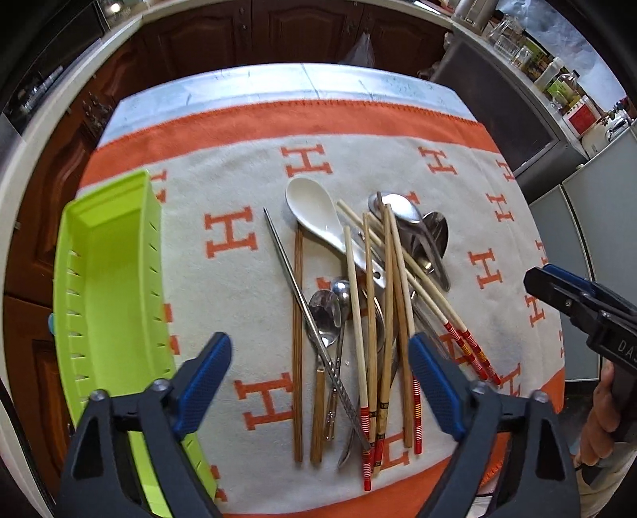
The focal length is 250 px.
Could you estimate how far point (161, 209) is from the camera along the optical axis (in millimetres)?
205

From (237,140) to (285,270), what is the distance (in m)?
0.162

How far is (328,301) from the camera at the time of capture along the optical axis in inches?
7.50

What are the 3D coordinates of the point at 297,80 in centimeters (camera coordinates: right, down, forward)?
(-3.0, -29.0, 29.1)

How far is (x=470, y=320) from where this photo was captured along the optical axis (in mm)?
217

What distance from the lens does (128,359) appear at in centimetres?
16.2

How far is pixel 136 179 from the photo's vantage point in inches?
6.57

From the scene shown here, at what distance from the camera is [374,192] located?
0.241 metres

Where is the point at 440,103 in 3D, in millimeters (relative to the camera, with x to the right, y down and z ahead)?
(231, -311, 334)

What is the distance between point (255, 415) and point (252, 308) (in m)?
0.090

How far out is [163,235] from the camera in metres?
0.199

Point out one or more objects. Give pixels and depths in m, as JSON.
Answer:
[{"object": "table", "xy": [302, 83], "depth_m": 0.290}, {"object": "metal chopstick", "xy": [302, 302], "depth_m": 0.190}, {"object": "lime green tray", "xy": [107, 279], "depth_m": 0.176}, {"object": "white ceramic spoon", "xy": [314, 215], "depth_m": 0.217}]

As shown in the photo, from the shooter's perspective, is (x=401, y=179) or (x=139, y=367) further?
(x=401, y=179)

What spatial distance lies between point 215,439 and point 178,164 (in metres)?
0.275

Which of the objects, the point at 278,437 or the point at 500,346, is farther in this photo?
the point at 500,346

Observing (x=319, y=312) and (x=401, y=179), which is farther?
(x=401, y=179)

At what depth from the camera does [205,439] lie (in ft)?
0.512

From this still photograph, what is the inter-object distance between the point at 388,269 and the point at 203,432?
8.27 inches
